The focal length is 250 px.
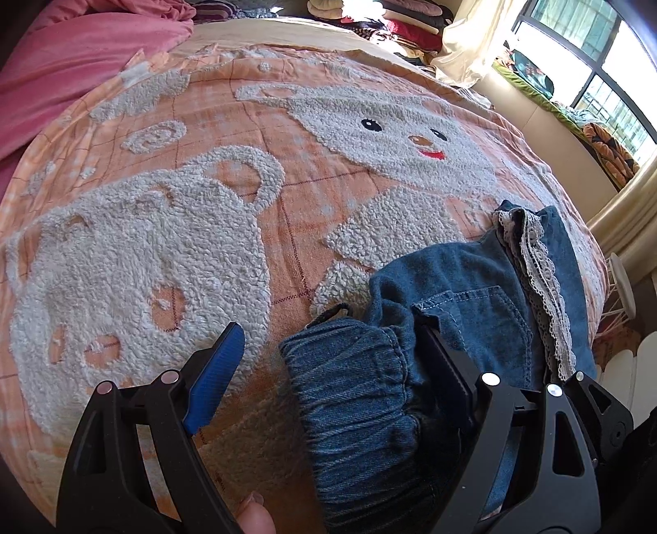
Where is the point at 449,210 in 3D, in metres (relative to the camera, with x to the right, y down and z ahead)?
(0.109, -0.046, 0.205)

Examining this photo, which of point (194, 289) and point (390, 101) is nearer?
point (194, 289)

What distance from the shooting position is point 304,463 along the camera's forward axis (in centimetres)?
8.9

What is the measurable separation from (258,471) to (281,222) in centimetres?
14.1

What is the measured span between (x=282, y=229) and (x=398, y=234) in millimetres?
80

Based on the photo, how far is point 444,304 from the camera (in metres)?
0.130

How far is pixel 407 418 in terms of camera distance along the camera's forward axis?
80 millimetres

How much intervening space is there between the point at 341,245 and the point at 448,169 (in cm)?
17.8

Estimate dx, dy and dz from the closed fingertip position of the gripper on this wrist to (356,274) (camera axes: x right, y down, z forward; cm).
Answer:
(1.7, -2.8, 1.9)

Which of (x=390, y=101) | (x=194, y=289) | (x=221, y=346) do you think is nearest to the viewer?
(x=221, y=346)

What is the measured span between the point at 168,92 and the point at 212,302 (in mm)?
298

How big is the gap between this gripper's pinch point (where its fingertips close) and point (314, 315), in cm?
1.0

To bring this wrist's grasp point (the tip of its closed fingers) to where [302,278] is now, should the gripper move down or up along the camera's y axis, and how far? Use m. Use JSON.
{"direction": "up", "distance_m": 0.026}

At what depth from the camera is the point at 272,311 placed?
0.128m

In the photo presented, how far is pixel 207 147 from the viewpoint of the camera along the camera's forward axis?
18.0 cm

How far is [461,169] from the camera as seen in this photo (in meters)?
0.255

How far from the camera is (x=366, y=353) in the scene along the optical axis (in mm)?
95

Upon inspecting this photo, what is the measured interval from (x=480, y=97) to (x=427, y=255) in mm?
1721

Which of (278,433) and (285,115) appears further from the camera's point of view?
(285,115)

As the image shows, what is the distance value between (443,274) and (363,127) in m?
0.189

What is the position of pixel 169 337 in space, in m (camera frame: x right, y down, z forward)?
(-0.080, 0.038, 0.106)

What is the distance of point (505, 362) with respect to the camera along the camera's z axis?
0.126m

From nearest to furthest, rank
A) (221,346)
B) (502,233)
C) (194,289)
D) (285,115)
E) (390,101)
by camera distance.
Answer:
(221,346), (194,289), (502,233), (285,115), (390,101)

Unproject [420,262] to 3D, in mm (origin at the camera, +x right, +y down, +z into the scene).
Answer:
(56, 0, 146)

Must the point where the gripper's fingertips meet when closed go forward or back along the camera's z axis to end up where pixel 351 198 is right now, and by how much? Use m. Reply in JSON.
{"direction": "forward", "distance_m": 0.049}

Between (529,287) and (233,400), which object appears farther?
(529,287)

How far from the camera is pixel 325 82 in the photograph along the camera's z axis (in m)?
0.310
